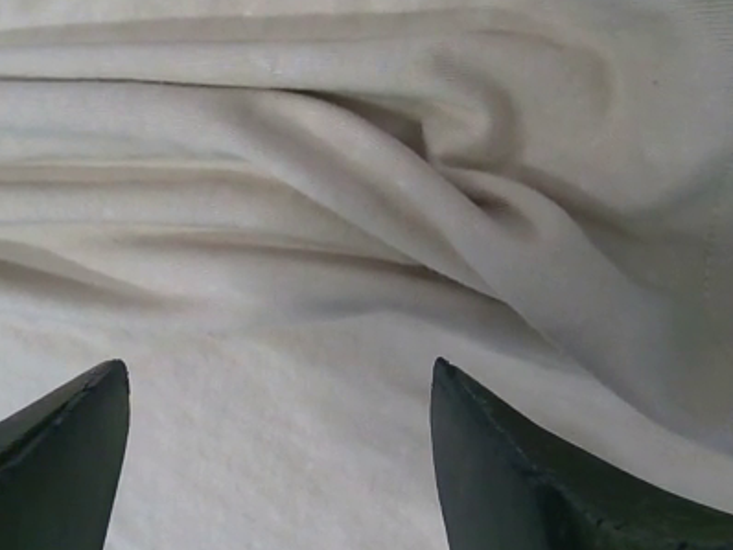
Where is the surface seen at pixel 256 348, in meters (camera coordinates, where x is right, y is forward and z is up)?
(-0.030, 0.193, -0.020)

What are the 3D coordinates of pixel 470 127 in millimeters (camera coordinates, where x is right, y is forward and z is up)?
(21, 154, 31)

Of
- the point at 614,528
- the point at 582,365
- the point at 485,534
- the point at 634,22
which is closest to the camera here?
the point at 614,528

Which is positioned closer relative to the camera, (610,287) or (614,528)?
(614,528)

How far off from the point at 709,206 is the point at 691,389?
38mm

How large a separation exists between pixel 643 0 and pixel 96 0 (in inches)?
4.90

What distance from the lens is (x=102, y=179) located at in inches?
7.58

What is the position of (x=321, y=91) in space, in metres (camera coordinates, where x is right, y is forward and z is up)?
(-0.010, 0.164, 0.042)

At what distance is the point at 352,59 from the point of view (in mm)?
157

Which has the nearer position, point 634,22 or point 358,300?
point 634,22

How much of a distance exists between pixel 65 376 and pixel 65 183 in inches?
2.56

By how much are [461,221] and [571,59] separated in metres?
0.038

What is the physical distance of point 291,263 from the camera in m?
0.180

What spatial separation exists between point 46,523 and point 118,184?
113 mm

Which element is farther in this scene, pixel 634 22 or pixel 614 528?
pixel 634 22

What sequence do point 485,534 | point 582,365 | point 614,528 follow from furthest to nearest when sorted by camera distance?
point 582,365
point 485,534
point 614,528

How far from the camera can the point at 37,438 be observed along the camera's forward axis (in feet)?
0.316

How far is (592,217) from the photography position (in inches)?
5.98

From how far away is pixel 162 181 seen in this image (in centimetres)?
18.6

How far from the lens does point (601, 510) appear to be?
76 mm

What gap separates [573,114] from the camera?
0.481 ft

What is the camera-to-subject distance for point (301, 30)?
0.525 feet

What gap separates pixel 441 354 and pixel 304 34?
8.0 centimetres
